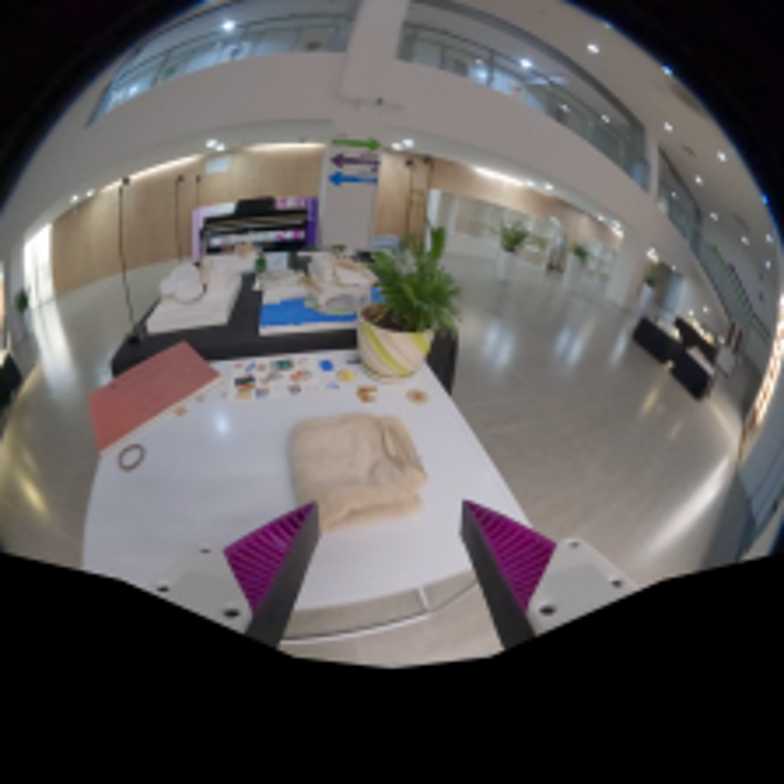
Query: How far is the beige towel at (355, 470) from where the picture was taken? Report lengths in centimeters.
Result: 47.3 centimeters
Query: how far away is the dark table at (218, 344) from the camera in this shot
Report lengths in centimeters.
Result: 81.9 centimeters
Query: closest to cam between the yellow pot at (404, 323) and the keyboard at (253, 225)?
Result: The yellow pot
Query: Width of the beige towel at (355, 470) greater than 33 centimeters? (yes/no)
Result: No
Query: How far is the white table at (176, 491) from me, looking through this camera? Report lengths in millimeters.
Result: 407 millimeters
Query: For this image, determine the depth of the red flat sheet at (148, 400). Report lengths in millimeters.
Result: 542 millimeters
